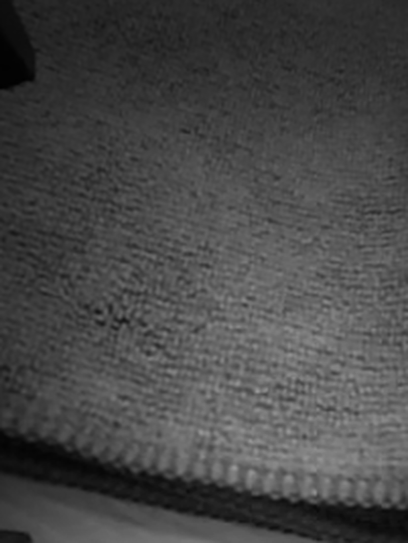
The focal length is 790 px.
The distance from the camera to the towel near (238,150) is 0.178 m.
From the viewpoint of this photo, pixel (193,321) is 0.145 m away.
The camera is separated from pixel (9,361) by 0.132 m.
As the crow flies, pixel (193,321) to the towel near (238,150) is 0.049 m.
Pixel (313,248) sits 0.162 m from the camera.
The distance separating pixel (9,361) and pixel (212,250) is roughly 0.046 m.
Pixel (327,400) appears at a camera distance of 0.137 m.
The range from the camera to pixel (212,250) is 0.157 m.
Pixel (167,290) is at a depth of 0.148 m.
